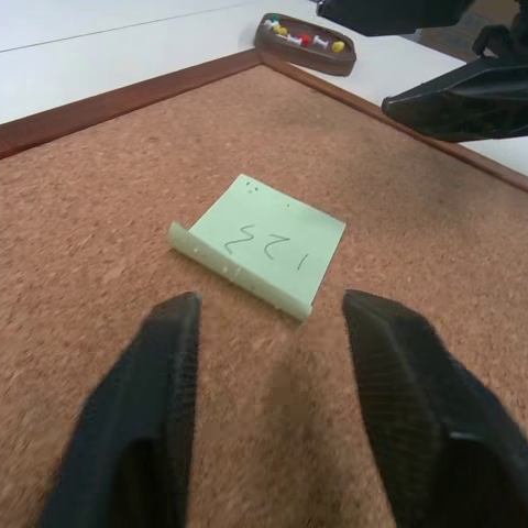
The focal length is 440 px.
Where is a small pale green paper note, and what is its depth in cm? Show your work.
Location: (265, 243)
Edges: (208, 210), (325, 273)
Size in the image = √((325 − 208)² + (273 − 210)²) = 133 px
Physical size ≈ 5.0 cm
Distance from the camera = focal length × physical size / size in the image = 440 × 5.0 / 133 = 16.5 cm
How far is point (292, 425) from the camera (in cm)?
11.3
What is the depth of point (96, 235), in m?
0.144
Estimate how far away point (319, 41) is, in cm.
37.3
